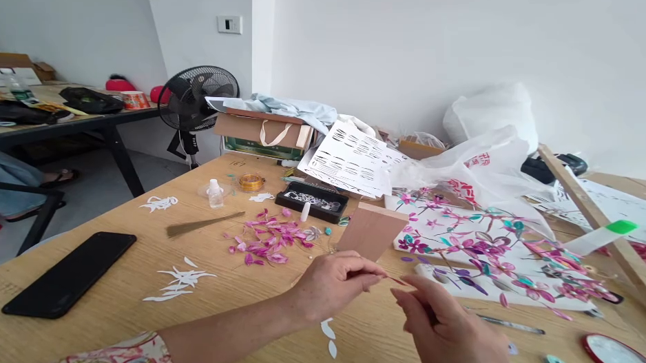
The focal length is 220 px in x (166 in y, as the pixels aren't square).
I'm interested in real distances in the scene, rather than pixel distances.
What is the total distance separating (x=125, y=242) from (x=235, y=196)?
0.245m

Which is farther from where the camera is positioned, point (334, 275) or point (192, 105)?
point (192, 105)

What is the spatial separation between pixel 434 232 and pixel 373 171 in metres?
0.254

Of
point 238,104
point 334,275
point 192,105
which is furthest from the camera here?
point 192,105

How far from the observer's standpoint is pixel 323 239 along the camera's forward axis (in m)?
0.455

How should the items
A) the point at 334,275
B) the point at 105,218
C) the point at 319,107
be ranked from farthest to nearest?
the point at 319,107 > the point at 105,218 > the point at 334,275

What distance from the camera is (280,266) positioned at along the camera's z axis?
0.381 m

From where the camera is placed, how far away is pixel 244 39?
0.812 metres

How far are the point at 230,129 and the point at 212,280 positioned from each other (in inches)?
21.13

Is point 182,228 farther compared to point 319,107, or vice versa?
point 319,107

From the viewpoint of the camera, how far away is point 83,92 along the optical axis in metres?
0.847

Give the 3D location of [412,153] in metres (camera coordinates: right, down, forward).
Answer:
(0.297, -0.129, 0.795)

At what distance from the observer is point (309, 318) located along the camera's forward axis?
0.702 feet

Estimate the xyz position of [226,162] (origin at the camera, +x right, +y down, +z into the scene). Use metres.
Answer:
(-0.322, -0.084, 0.674)

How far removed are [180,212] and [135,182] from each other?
3.702 ft

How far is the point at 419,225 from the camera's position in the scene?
53.3cm

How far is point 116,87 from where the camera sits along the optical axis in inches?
44.22

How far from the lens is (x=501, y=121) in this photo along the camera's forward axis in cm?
89.4

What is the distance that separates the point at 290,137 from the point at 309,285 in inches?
20.25

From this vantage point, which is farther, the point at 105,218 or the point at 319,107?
the point at 319,107

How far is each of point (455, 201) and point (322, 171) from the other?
1.315 feet

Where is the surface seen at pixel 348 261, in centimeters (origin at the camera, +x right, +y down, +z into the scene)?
(2.5, 11.4, 25.1)

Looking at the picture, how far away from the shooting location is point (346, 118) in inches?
29.87
